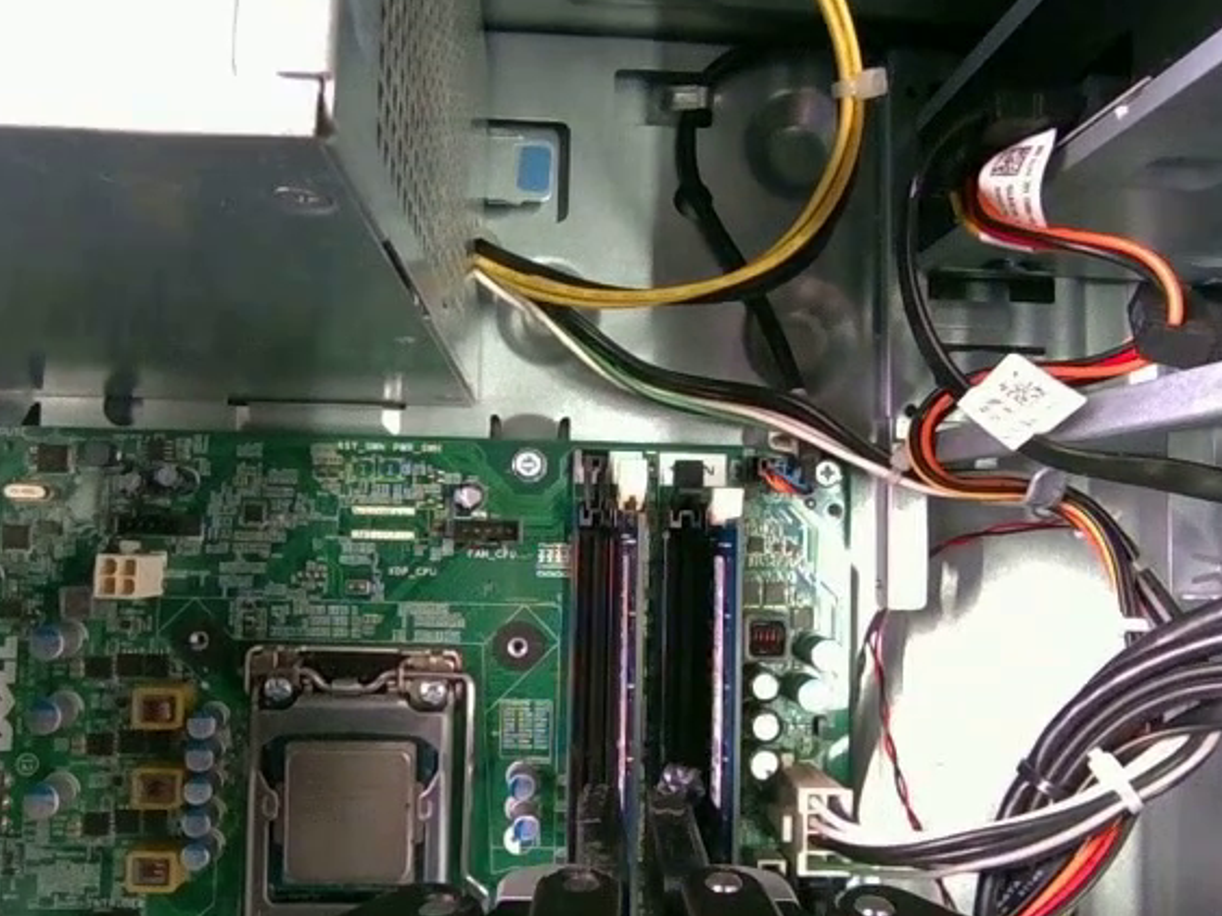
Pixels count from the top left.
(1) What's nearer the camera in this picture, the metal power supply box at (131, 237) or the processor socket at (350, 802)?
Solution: the metal power supply box
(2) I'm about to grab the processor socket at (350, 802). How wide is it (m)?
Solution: 0.030 m
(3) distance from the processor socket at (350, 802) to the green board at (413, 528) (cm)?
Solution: 6.4 cm
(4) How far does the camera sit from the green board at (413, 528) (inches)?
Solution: 8.1 in
